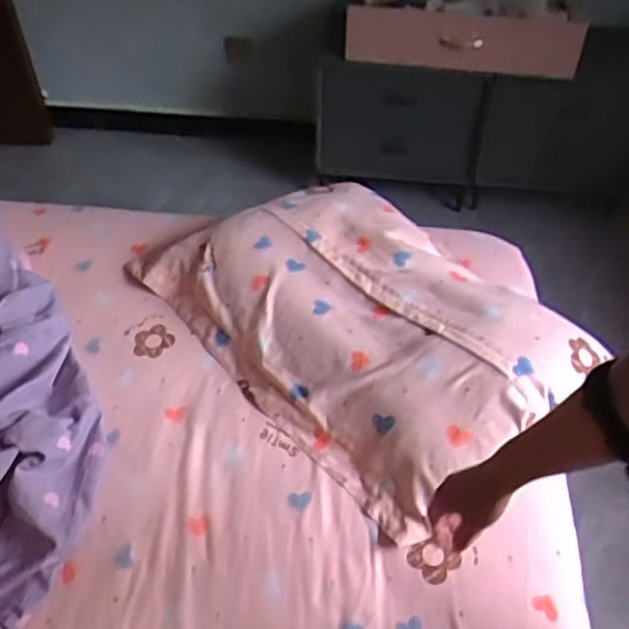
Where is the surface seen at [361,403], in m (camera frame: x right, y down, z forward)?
(0.068, 0.130, 0.965)

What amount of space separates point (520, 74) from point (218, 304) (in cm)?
146.8

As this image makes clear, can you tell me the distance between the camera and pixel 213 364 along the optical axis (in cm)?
107.4

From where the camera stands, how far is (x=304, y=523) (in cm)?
88.9

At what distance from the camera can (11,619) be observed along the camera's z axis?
79.6 centimetres

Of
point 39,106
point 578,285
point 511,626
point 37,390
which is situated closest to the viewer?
point 511,626

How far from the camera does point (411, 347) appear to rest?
99.6 cm

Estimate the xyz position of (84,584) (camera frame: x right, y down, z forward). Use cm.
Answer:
(-28.7, 33.6, 82.5)

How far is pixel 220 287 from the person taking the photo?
1.126 meters

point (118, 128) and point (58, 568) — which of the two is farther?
point (118, 128)

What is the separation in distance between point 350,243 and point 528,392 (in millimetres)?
415

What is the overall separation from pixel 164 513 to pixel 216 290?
0.384m

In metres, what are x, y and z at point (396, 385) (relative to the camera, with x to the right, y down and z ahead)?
(0.118, 0.102, 0.949)

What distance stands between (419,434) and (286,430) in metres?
0.205

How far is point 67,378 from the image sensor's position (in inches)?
39.93

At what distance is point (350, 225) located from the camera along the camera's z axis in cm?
121.7

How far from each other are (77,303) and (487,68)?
1.489 metres

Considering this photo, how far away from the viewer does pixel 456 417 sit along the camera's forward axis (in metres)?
0.909

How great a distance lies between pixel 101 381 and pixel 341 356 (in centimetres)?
36.9

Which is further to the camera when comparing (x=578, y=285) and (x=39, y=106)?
(x=39, y=106)

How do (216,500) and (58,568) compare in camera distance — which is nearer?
(58,568)

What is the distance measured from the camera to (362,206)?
4.157ft

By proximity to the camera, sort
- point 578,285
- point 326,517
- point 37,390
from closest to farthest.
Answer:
point 326,517 < point 37,390 < point 578,285
